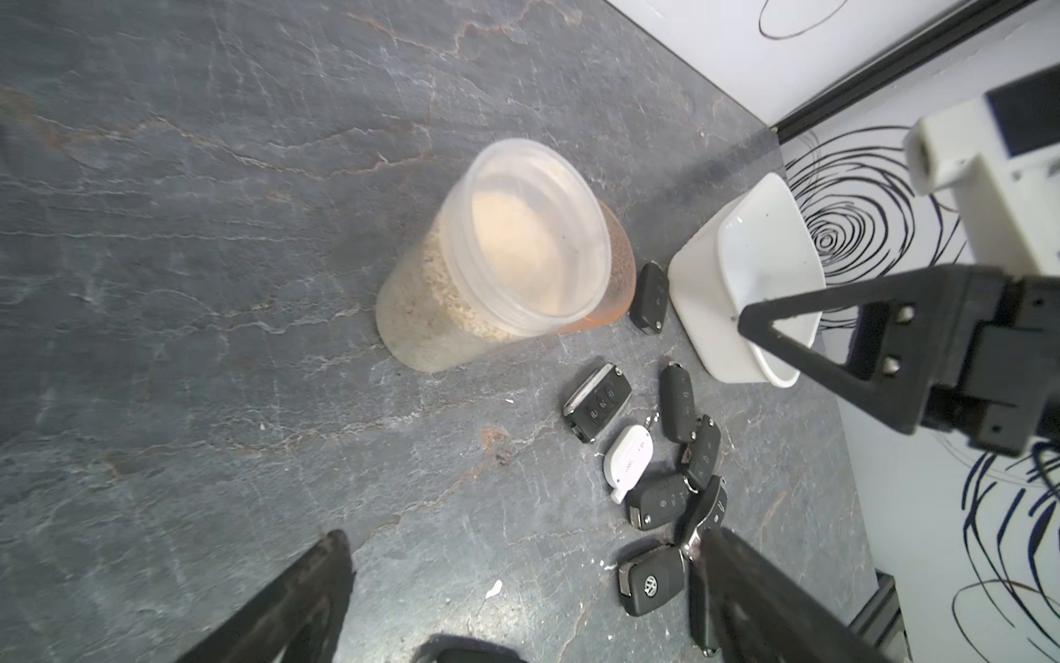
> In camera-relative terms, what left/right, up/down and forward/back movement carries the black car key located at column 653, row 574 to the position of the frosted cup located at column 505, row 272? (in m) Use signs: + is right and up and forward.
-0.101, 0.183, -0.155
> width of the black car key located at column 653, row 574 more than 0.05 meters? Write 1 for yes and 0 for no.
0
